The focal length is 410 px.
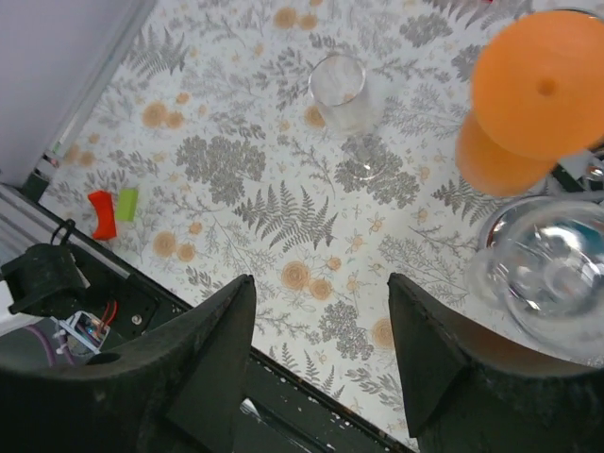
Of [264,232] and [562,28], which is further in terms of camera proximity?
[264,232]

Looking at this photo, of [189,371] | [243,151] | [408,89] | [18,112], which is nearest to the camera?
[189,371]

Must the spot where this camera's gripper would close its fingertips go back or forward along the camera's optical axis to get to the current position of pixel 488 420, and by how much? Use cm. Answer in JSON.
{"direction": "back", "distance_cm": 9.1}

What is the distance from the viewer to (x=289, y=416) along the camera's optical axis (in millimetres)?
534

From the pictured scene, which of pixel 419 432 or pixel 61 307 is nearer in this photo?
pixel 419 432

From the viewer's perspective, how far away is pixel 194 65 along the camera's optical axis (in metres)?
0.683

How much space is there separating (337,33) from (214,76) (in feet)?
0.680

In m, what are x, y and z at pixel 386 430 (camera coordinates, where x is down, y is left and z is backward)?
(0.256, -0.106, -0.500)

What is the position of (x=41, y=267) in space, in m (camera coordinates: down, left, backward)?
(0.051, 0.322, -0.516)

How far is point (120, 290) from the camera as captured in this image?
0.632 meters

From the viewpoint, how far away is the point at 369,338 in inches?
20.74

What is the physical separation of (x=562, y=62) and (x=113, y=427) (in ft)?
0.784

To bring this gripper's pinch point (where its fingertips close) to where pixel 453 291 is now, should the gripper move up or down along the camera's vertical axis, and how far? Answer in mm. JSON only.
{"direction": "down", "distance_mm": 62}

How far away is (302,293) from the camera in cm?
56.2

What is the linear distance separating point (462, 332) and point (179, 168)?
621 millimetres

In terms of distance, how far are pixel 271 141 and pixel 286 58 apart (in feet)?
0.446

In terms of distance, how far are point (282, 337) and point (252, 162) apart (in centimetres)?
25.9

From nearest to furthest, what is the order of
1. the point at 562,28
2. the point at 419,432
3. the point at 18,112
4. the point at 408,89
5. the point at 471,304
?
the point at 419,432
the point at 562,28
the point at 471,304
the point at 408,89
the point at 18,112

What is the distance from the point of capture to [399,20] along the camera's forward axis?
600 millimetres

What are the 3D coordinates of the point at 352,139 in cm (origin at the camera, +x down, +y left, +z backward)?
(-12.5, -7.3, -58.5)

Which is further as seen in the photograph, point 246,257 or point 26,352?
point 26,352

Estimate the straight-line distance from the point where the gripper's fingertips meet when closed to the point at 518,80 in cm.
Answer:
15.3

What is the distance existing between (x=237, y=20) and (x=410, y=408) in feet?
2.302

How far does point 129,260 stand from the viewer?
0.646 meters

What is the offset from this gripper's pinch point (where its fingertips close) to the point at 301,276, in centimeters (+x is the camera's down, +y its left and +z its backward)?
(5.0, 0.7, -41.8)

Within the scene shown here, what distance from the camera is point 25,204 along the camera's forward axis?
72.3 centimetres

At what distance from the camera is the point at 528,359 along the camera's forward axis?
0.070 metres
